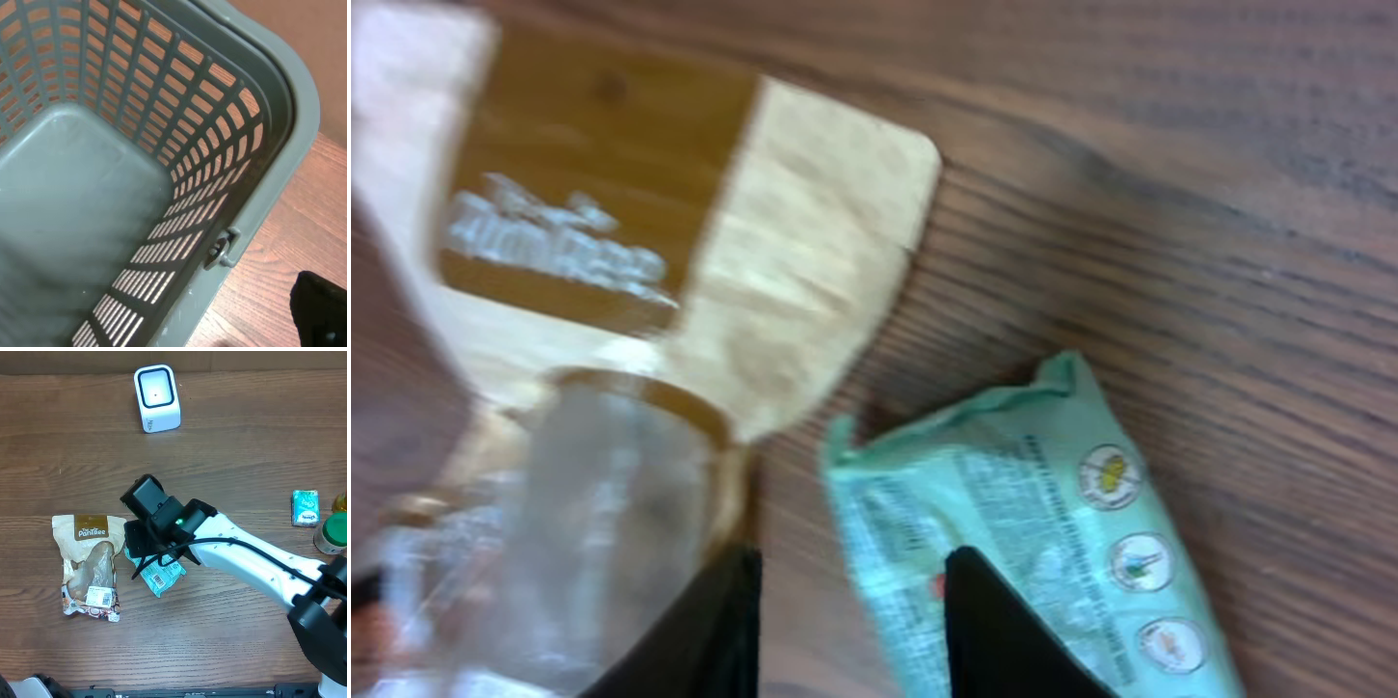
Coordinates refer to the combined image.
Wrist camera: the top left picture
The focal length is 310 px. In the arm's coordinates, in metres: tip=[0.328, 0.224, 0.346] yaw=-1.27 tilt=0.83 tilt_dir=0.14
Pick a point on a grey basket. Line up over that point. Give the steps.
Grey basket: pixel (285, 87)
Going straight down, the gripper lands at: (94, 290)
Error right in the picture ≈ 0.114 m
Error up in the picture ≈ 0.132 m
Picture right, in the arm's axes = (cos(yaw), sin(yaw)) = (cos(-1.27), sin(-1.27)) = (0.296, -0.955)
Picture up, in the arm's axes = (-sin(yaw), cos(yaw)) = (0.955, 0.296)
Move = error right · picture right + error up · picture up = 0.114 · (0.296, -0.955) + 0.132 · (0.955, 0.296) = (0.160, -0.070) m
New position = tip + move = (0.328, 0.224) + (0.160, -0.070) = (0.488, 0.154) m
Distance to move = √(0.160² + (-0.070)²) = 0.175 m
Already lined up (within 0.02 m)? 0.175 ≥ 0.02, so no
